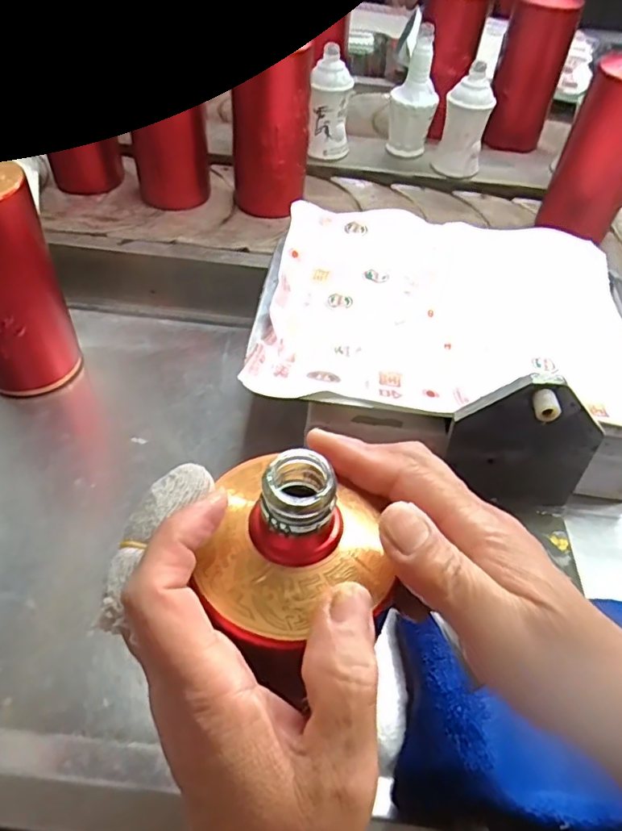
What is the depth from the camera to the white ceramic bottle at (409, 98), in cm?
73.1
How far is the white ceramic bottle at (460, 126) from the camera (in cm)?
71.4
